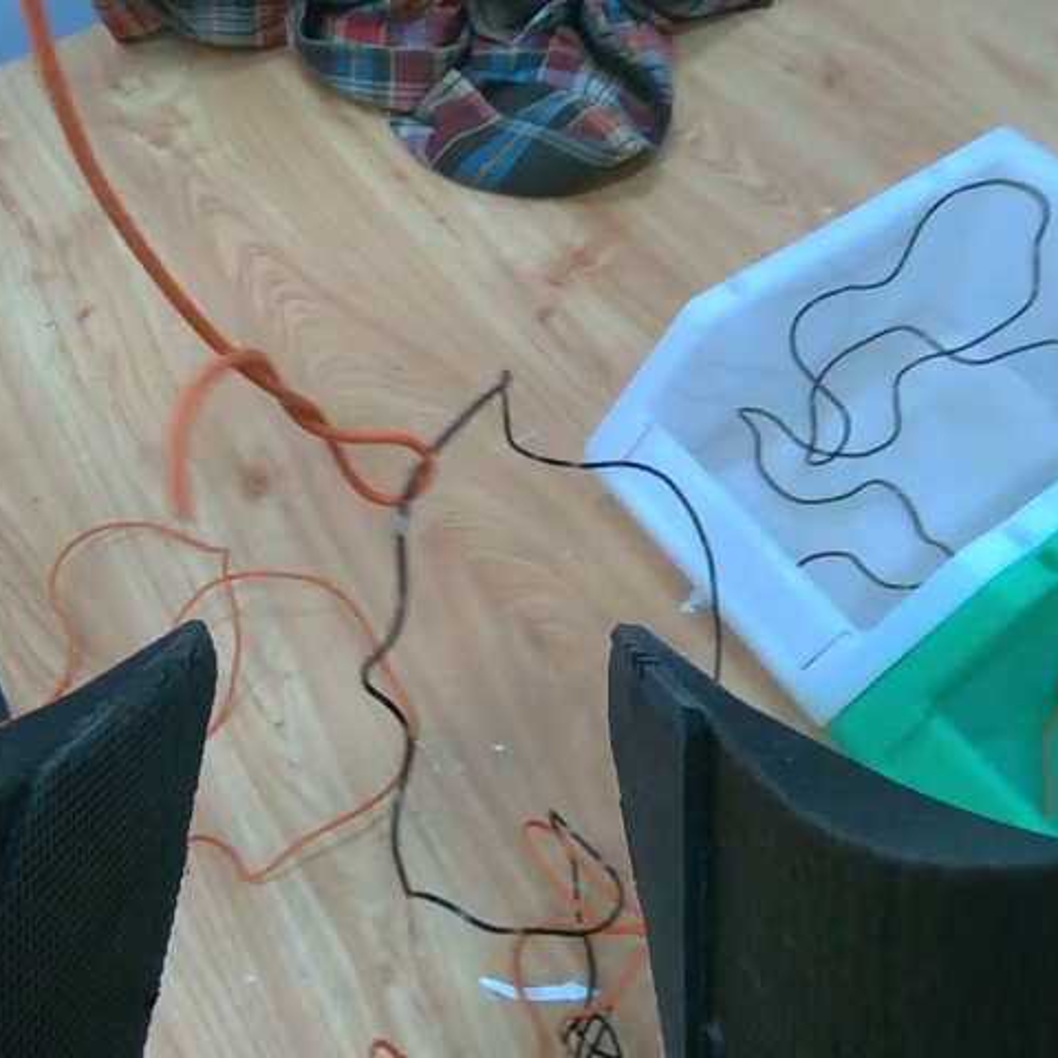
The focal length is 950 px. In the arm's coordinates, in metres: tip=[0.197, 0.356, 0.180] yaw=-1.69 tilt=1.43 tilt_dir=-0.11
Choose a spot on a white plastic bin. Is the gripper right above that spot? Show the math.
White plastic bin: at (717, 530)
Going straight down, the gripper lands at: (474, 879)
Error right in the image ≈ 0.080 m
Error up in the image ≈ 0.095 m
Image right, in the arm's axes = (cos(yaw), sin(yaw)) = (cos(-1.69), sin(-1.69)) = (-0.119, -0.993)
Image up, in the arm's axes = (-sin(yaw), cos(yaw)) = (0.993, -0.119)
Move = error right · image right + error up · image up = 0.080 · (-0.119, -0.993) + 0.095 · (0.993, -0.119) = (0.085, -0.091) m
Target = tip + move = (0.197, 0.356) + (0.085, -0.091) = (0.282, 0.265) m
Length of the move = √(0.085² + (-0.091)²) = 0.125 m
Lined up (within 0.02 m)? 0.125 ≥ 0.02, so no
